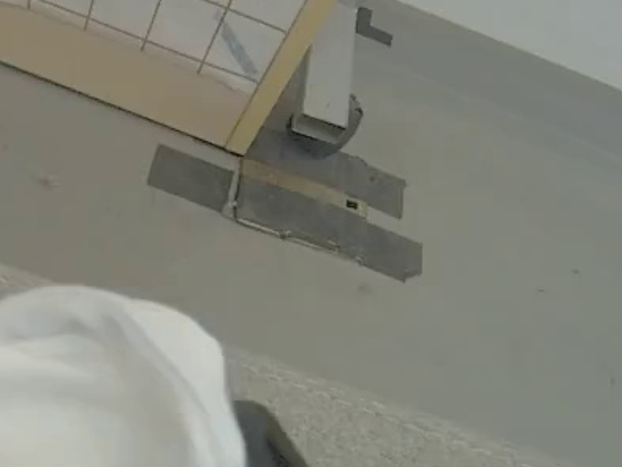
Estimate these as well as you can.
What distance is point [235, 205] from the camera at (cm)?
72.1 cm

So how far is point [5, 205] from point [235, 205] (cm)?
20.8 cm

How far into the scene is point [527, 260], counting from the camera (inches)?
33.3 in

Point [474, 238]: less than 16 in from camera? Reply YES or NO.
NO

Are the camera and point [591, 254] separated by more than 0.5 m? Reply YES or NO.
YES

